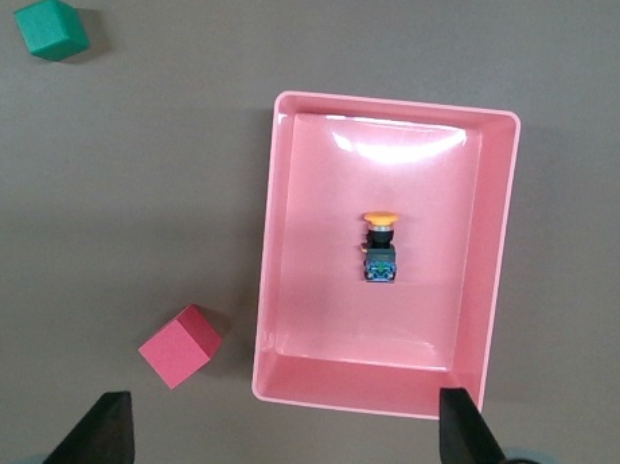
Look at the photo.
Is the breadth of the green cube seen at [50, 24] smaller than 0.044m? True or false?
False
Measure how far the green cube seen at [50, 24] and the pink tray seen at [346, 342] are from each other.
~0.492m
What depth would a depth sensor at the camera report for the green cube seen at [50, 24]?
~0.559m
